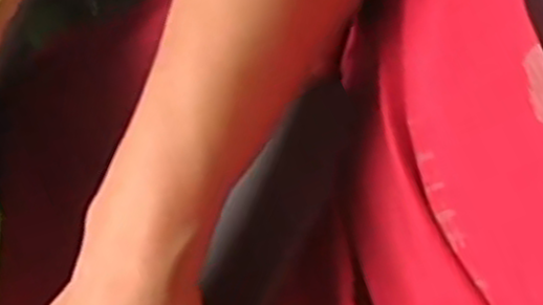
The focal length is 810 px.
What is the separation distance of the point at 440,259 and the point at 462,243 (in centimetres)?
1.5

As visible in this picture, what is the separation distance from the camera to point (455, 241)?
28.7 cm

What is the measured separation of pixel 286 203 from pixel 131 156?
3.06 inches

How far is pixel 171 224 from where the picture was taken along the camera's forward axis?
0.280m

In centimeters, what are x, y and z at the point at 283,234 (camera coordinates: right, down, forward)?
(0.5, 3.4, 33.9)

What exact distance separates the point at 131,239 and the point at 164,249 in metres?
0.012

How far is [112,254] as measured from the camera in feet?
0.929

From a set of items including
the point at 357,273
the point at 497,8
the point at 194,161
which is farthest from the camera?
the point at 357,273

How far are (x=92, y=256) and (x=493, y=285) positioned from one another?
14.0 cm

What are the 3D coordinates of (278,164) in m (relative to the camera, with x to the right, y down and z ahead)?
(0.003, 0.005, 0.347)

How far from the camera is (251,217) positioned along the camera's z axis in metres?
0.343

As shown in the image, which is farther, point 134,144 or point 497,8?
point 134,144

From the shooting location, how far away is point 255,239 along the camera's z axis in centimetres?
33.9

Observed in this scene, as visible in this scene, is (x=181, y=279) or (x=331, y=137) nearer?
(x=181, y=279)

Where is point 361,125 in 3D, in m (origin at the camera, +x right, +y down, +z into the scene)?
(0.037, -0.011, 0.338)

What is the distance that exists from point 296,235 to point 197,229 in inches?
2.63

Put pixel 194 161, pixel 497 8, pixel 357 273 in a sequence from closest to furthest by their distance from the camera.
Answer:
pixel 497 8 → pixel 194 161 → pixel 357 273

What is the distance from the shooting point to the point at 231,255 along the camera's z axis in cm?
33.9

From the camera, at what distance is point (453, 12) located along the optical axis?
28.2cm

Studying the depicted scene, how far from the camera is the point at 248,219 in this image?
0.342 metres

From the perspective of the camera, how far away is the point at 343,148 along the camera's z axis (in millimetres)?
340
